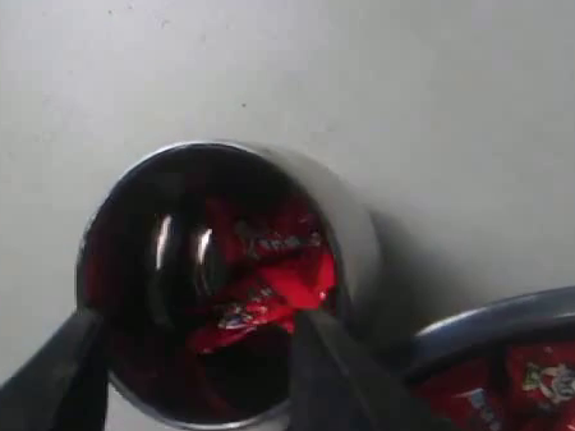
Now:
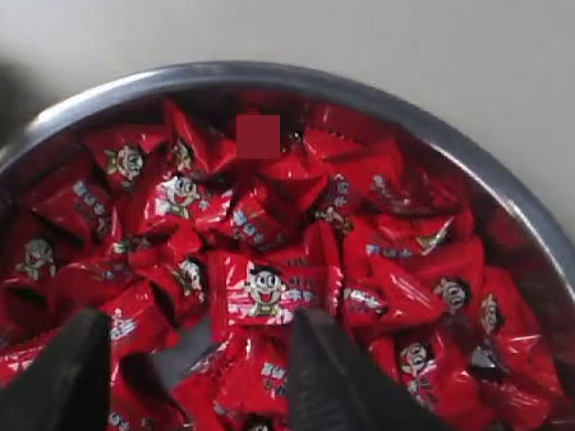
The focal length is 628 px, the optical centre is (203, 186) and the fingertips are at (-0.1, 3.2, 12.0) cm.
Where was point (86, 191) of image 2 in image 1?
[484, 403]
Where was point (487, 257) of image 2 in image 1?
out of view
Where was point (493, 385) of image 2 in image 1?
out of view
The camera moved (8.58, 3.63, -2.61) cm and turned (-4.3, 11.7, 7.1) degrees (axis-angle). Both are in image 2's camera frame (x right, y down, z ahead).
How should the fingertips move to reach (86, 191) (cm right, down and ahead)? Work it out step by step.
In image 1: (484, 403)
Lens distortion: small
Without the rotation = (484, 403) rotated by (4.3, -11.7, -7.1) degrees = (357, 313)
Parallax in x = 357 - 86 = 271 px
Pixels from centre = 357 - 203 = 154 px
Depth = (focal length * move right - pixels from centre * move ahead) / parallax = (628 * 8.58 - 154 * (-2.61)) / 271 = (5388.24 - (-401.94)) / 271 = 5790.18 / 271 = 21.4 cm
Right of the camera = (x - centre x) * depth / focal length = (86 - 203) * 21.4 / 628 = -4.0 cm
Down from the camera = (y - centre y) * depth / focal length = (191 - 186) * 21.4 / 628 = 0.2 cm
Offset = (right, down, depth) - fingertips = (-4.0, 0.2, 21.4) - (-0.1, 3.2, 12.0) = (-3.9, -3.0, 9.4) cm
Would closing now pinch that exact spot? no
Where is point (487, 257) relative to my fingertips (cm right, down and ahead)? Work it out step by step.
In image 1: out of view, so can't triangulate
Depth ≈ 20.1 cm
Right of the camera = (x - centre x) * depth / focal length = (487 - 203) * 20.1 / 628 = 9.1 cm
Down from the camera = (y - centre y) * depth / focal length = (257 - 186) * 20.1 / 628 = 2.3 cm
Offset = (right, down, depth) - fingertips = (9.1, 2.3, 20.1) - (-0.1, 3.2, 12.0) = (9.2, -0.9, 8.1) cm
Would closing now pinch that exact spot? no
